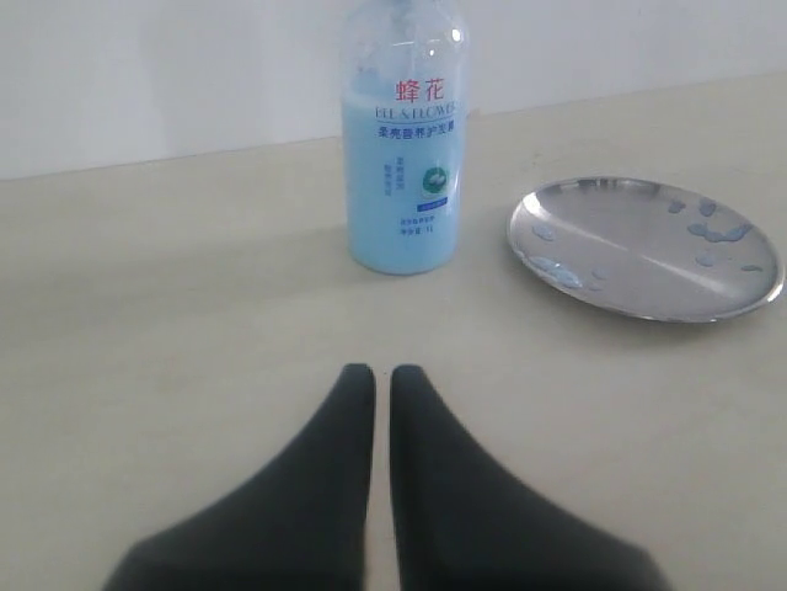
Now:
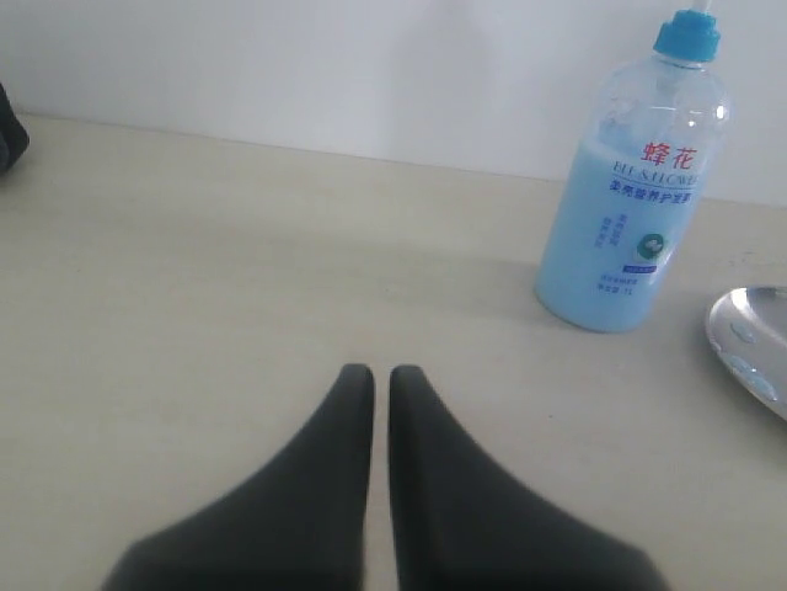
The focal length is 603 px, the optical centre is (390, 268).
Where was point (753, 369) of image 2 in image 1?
[557, 265]
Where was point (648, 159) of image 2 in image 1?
[403, 98]
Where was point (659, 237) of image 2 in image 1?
[439, 169]
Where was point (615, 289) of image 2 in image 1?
[417, 230]
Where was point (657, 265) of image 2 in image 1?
[447, 195]
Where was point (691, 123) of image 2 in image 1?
[432, 52]
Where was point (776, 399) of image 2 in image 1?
[581, 285]
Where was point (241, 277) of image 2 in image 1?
[23, 337]
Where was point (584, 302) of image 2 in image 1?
[395, 250]
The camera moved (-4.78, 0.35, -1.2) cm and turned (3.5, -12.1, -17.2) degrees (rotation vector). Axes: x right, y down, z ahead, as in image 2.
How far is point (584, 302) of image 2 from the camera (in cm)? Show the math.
Same point in image 1: (395, 250)
Lens distortion: small
Corrected for the turn = (395, 250) rotated by (-3.5, 12.1, 17.2) degrees = (522, 308)
Shift in x = 522 - 584 = -62 px
Pixels from centre = 522 - 390 = 132 px
Depth = (focal length × move right - pixels from centre × move ahead) / shift = (603 × (-4.78) - 132 × (-1.2)) / (-62) = (-2882.34 - (-158.4)) / (-62) = -2723.94 / (-62) = 43.9 cm
